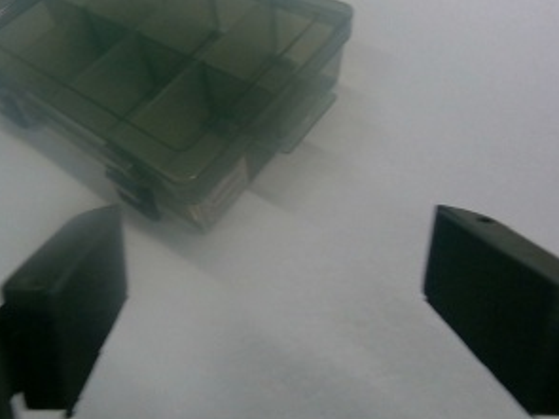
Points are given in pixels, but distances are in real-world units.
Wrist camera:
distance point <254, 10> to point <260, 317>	16.2 centimeters.
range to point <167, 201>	18.9 centimeters.
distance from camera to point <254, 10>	22.5 centimeters.
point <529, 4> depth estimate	27.6 centimeters.
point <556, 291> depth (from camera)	7.0 centimeters.
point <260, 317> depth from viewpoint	18.1 centimeters.
